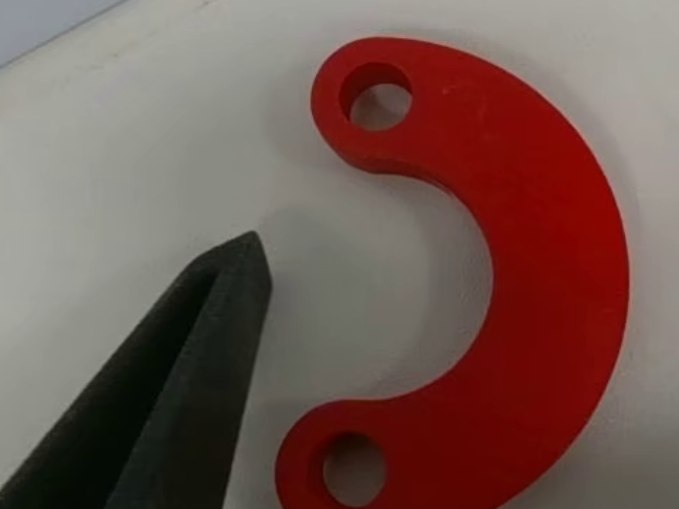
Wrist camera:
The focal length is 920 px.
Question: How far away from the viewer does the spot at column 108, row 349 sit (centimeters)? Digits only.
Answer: 13.6

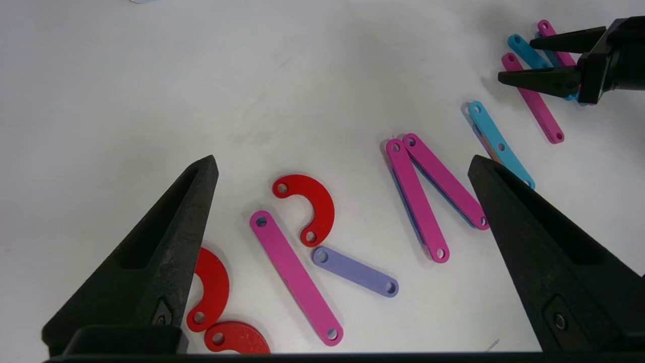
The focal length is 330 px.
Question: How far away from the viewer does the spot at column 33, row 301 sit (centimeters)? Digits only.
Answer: 23.5

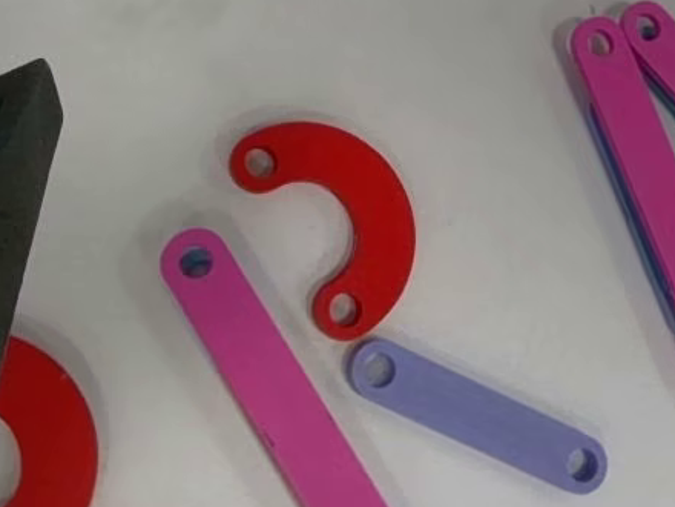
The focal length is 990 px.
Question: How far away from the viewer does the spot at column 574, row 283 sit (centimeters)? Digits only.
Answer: 32.1

